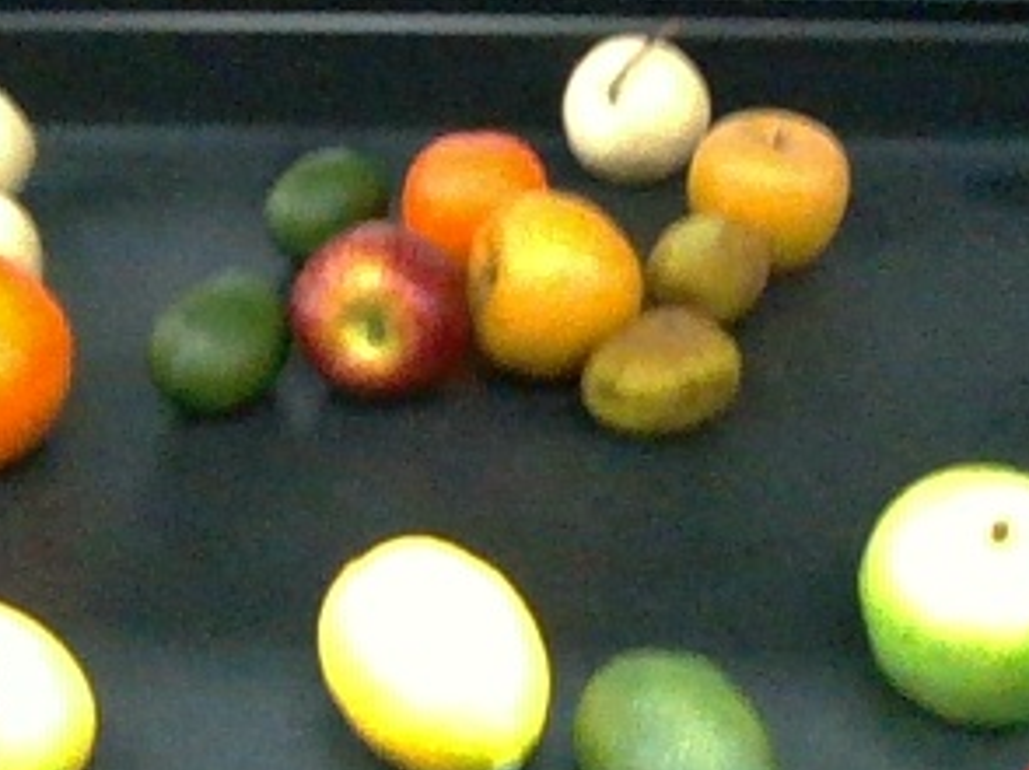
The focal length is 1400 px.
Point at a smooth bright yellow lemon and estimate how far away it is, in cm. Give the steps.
Pixel: (432, 656)
Endpoints: (320, 663), (551, 663)
Span in the image = 551 - 320 = 231 px
True span ≈ 7.7 cm
Distance = focal length · true span / span in the image = 1400 · 7.7 / 231 = 46.7 cm
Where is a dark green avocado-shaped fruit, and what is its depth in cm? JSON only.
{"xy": [677, 761], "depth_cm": 41.6}
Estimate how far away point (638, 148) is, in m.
0.88
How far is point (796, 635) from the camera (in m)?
0.53
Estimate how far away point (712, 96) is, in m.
0.95
